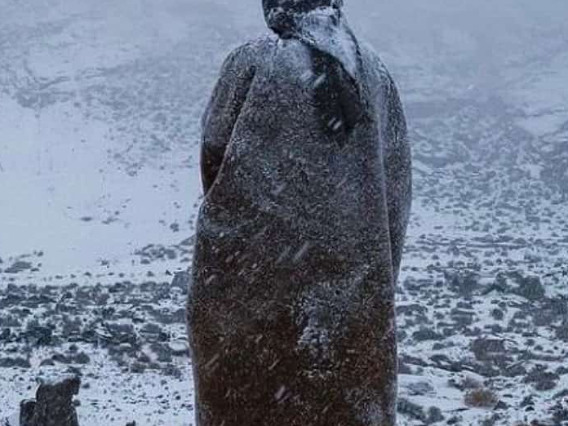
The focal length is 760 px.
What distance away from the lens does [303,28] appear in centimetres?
234

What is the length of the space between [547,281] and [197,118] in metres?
24.3

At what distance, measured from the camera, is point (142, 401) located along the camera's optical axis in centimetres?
848

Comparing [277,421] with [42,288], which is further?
[42,288]

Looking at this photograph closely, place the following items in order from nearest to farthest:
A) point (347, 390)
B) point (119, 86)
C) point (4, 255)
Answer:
point (347, 390) < point (4, 255) < point (119, 86)

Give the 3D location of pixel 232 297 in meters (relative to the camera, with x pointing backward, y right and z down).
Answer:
(-2.26, -0.15, 0.25)

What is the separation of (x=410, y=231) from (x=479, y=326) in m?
15.2

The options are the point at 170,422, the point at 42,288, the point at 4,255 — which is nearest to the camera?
the point at 170,422

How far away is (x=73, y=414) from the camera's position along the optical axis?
7149 mm

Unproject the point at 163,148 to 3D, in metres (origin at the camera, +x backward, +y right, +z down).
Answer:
(-35.63, -5.60, -3.03)

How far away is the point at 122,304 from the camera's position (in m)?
15.3

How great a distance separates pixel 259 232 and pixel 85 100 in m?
38.5

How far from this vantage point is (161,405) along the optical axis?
829cm

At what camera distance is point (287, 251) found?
7.28 feet

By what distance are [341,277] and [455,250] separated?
77.0 feet

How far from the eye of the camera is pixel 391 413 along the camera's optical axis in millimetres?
2272

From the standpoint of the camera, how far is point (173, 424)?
759cm

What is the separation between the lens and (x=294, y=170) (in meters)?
2.25

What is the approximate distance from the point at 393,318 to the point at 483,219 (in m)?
30.2

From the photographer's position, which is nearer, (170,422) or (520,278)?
(170,422)

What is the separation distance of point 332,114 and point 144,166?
1260 inches

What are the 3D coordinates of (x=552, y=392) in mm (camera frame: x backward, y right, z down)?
(-9463, 3332, 2217)

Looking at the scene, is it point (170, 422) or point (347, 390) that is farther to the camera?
point (170, 422)
